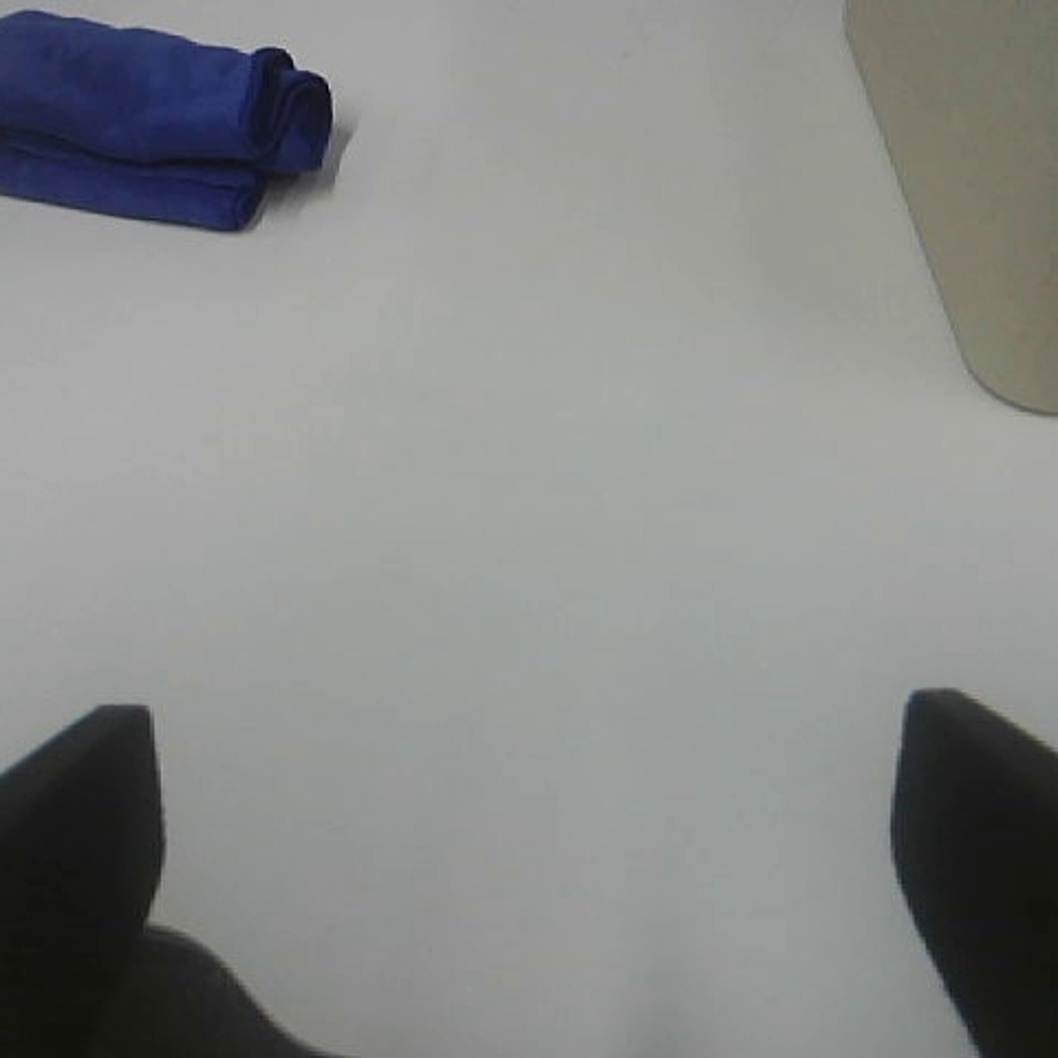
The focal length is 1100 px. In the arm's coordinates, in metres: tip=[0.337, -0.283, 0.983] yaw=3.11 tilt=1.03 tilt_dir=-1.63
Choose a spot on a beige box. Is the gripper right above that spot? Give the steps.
Beige box: at (1050, 199)
Going straight down, the gripper lands: below the image
Gap right in the image ≈ 0.190 m
Gap up in the image ≈ 0.257 m
Image right, in the arm's axes = (cos(yaw), sin(yaw)) = (cos(3.11), sin(3.11)) = (-1.000, 0.032)
Image up, in the arm's axes = (-sin(yaw), cos(yaw)) = (-0.032, -1.000)
Move = gap right * image right + gap up * image up = 0.190 * (-1.000, 0.032) + 0.257 * (-0.032, -1.000) = (-0.198, -0.251) m
Goal = tip + move = (0.337, -0.283) + (-0.198, -0.251) = (0.139, -0.534) m
Distance to move = sqrt((-0.198)^2 + (-0.251)^2) = 0.320 m
Lined up (within 0.02 m)? 0.320 >= 0.02, so no
